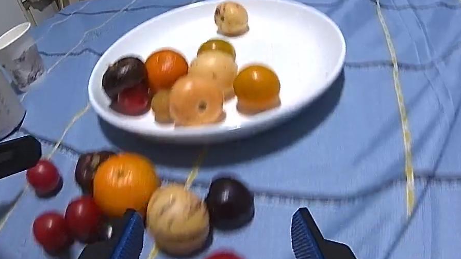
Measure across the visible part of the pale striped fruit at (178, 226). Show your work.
Physical size ≈ 4.3 cm
Opposite edges: (178, 184), (178, 256)
Apparent size = 256 - 184 = 72 px
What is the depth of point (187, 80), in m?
0.24
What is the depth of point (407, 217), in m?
0.16
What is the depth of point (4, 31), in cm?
121.8
